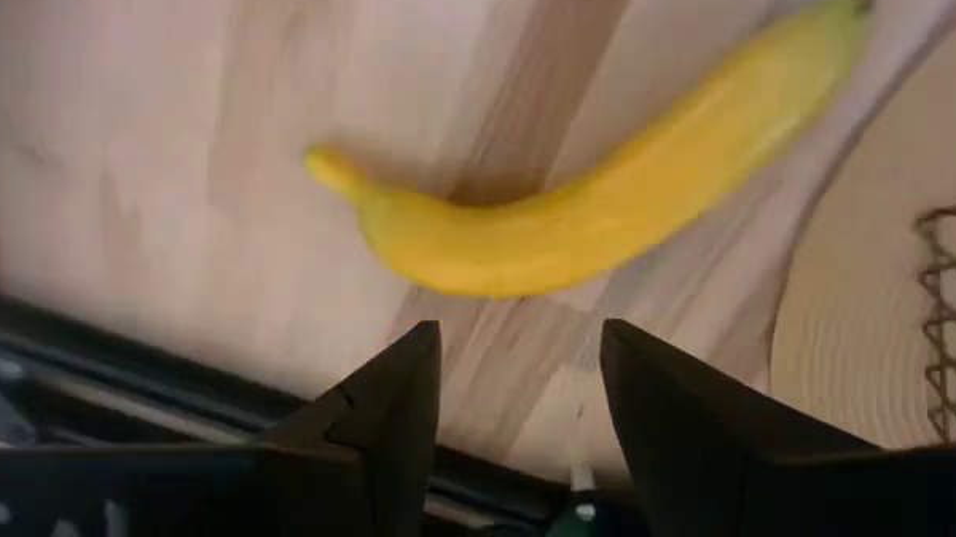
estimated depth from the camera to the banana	18 cm
